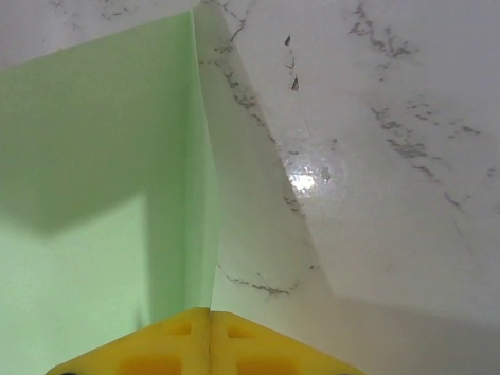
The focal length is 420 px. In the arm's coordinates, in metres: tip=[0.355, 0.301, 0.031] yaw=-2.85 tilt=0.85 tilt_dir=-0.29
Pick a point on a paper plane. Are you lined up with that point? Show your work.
Paper plane: pixel (49, 191)
Going straight down, the gripper lands at: (256, 314)
Offset right in the picture ≈ -0.043 m
Offset up in the picture ≈ 0.031 m
Picture right, in the arm's axes = (cos(yaw), sin(yaw)) = (cos(-2.85), sin(-2.85)) = (-0.958, -0.287)
Picture up, in the arm's axes = (-sin(yaw), cos(yaw)) = (0.287, -0.958)
Move = offset right × picture right + offset up × picture up = -0.043 × (-0.958, -0.287) + 0.031 × (0.287, -0.958) = (0.050, -0.017) m
New position = tip + move = (0.355, 0.301) + (0.050, -0.017) = (0.405, 0.284) m
Length of the move = √(0.050² + (-0.017)²) = 0.053 m
Lined up (within 0.02 m)? 0.053 ≥ 0.02, so no
